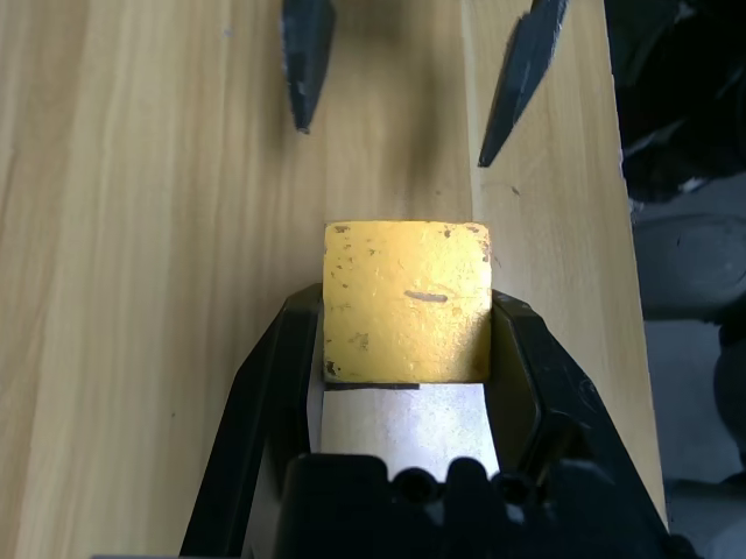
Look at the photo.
Would you say the yellow block @ column 408, row 284 is wider than 1.8 cm? Answer yes or no. Answer: yes
